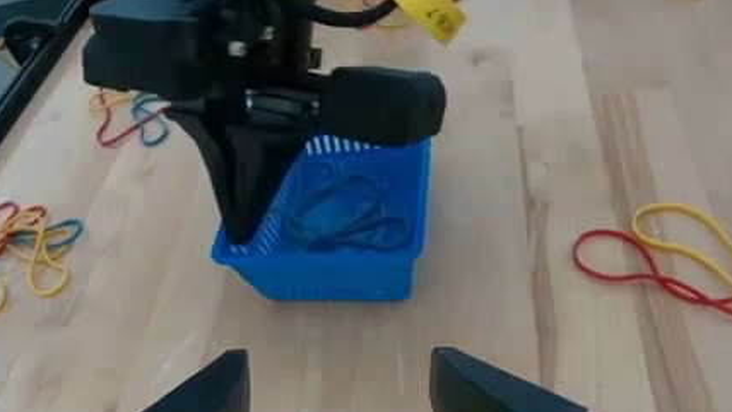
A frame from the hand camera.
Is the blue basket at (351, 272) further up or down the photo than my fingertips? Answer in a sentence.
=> In the photo, the blue basket at (351, 272) appears further up.
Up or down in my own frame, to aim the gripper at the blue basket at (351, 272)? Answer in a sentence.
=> Go down.
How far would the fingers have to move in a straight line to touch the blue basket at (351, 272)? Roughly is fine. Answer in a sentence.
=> It measures 183 mm.
